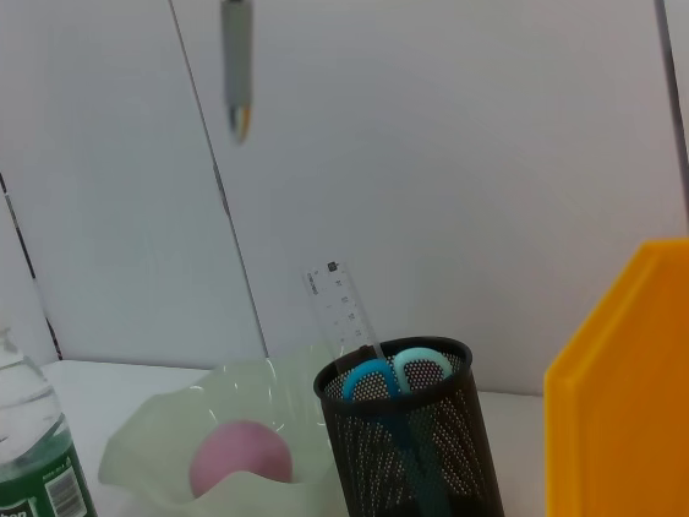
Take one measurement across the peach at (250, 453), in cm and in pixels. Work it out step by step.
True size ~ 6.2 cm
Edge pixels: (191, 463), (286, 448)
Size in pixels = sqrt((286 - 191)**2 + (463 - 448)**2) = 96 px
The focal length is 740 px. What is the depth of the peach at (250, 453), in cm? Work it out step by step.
Depth = focal length * true size / size in pixels = 740 * 6.2 / 96 = 47.8 cm
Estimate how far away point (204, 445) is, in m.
0.48
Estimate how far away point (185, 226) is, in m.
0.76
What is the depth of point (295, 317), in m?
0.69
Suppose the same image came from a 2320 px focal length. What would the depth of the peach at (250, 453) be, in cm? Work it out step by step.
Depth = focal length * true size / size in pixels = 2320 * 6.2 / 96 = 149.8 cm
